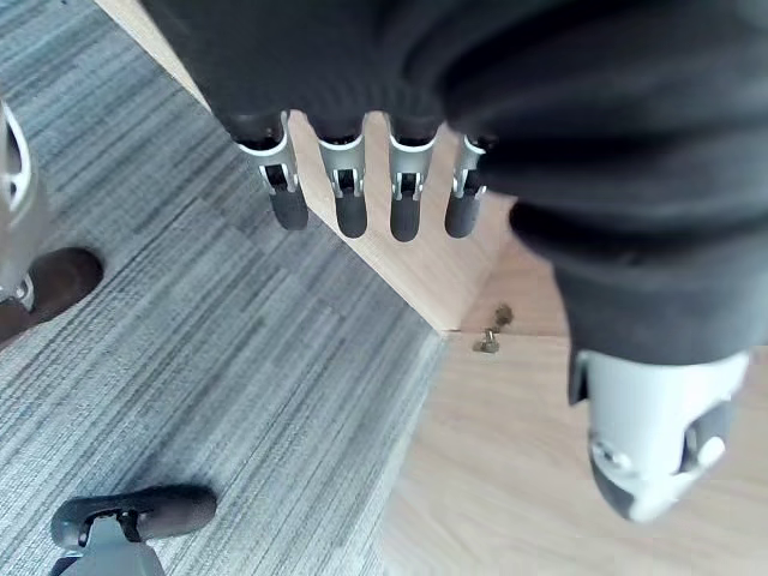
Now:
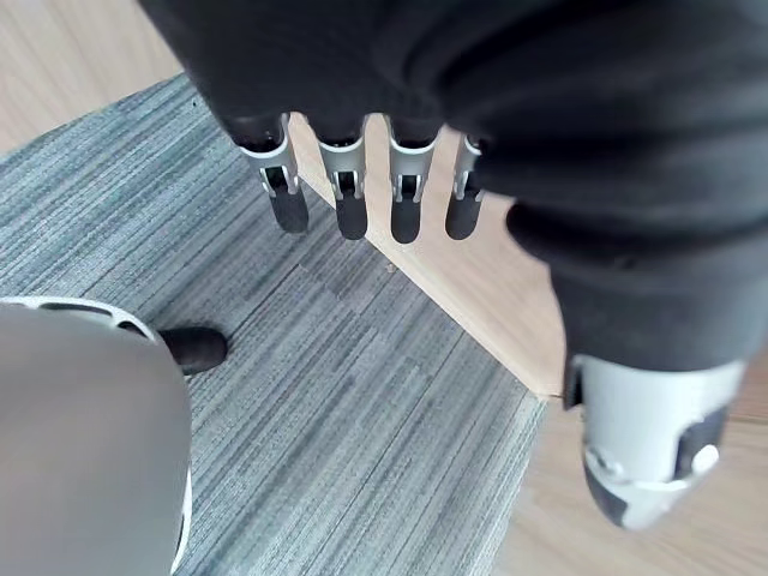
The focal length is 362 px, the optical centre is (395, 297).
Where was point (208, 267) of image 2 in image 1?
[85, 194]
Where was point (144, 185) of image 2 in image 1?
[2, 94]
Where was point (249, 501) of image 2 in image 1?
[152, 441]
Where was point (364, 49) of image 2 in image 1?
on the gripper
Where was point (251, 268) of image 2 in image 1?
[140, 198]
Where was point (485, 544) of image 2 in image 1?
[391, 462]
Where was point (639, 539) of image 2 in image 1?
[511, 436]
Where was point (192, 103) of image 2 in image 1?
[61, 1]
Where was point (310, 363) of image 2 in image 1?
[215, 302]
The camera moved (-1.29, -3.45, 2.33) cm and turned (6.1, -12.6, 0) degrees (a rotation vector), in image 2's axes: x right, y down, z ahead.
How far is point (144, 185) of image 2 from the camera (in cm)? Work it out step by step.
In image 1: (2, 94)
Lens distortion: too large to triangulate
Depth ≈ 53.4 cm
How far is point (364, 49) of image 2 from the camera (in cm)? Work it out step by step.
In image 1: it moves with the camera, so can't triangulate
Depth ≈ 5.4 cm
